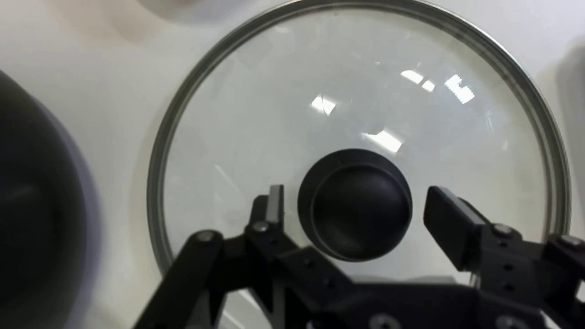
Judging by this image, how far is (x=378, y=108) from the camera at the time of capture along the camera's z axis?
21.6 centimetres

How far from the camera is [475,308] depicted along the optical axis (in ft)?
0.286

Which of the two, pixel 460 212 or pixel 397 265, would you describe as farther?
pixel 397 265

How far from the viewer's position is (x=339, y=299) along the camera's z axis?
0.081m

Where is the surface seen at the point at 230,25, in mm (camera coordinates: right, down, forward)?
(-41, -92, 221)

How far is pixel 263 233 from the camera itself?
116 millimetres

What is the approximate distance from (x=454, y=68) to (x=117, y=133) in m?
0.225

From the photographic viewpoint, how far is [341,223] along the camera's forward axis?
0.559ft

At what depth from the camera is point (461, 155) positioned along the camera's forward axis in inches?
8.39

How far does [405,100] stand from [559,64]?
0.095 metres

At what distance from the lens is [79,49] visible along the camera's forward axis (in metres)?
0.227

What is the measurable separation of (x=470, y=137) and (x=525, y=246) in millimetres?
110

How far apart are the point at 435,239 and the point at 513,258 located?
58 mm

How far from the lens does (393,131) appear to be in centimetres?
21.6

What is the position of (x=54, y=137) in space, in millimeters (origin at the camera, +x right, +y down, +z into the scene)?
(-152, -17, 214)

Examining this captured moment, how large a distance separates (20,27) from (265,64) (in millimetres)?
171

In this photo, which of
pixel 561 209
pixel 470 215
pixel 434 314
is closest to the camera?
pixel 434 314

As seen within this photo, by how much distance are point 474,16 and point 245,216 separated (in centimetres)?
19.4

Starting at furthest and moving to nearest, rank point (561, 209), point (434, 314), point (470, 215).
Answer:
point (561, 209), point (470, 215), point (434, 314)

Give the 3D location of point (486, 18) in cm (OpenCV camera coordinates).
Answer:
(12.1, -9.2, 21.0)

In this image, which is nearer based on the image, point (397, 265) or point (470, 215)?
point (470, 215)

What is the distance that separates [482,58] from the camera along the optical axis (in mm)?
210

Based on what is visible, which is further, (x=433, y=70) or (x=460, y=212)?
(x=433, y=70)
